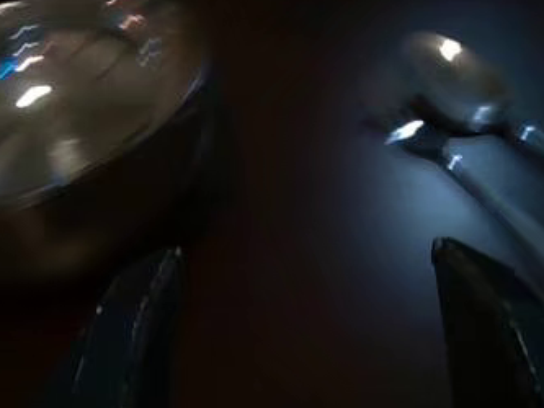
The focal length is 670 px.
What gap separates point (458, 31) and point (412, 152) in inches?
4.48

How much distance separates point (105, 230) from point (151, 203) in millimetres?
21

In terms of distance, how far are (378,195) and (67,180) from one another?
0.127 m

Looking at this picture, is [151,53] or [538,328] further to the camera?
[151,53]

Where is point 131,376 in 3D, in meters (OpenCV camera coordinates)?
(-0.016, 0.019, 0.076)

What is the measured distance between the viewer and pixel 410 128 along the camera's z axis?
1.019 feet

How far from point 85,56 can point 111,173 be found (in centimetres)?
11.6

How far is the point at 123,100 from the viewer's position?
0.293 meters

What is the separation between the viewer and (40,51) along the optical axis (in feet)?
1.064

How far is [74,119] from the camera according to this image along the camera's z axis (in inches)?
11.72

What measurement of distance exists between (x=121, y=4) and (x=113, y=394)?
0.940ft

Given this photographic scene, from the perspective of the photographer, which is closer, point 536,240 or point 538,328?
point 538,328

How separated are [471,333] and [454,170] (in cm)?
20.1

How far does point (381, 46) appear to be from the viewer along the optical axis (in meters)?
0.372

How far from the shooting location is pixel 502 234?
0.816ft

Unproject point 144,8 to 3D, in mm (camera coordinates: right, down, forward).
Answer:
(-62, -95, 320)

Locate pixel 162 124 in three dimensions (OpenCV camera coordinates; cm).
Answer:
(-3.9, -2.9, 23.7)

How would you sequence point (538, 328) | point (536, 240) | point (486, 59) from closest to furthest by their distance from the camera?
point (538, 328) → point (536, 240) → point (486, 59)

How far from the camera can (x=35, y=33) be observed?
329 mm

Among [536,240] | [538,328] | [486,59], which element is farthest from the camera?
[486,59]

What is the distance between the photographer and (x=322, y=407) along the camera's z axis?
8.13 inches

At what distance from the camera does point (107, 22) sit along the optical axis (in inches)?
12.82

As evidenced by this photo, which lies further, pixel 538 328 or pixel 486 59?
pixel 486 59
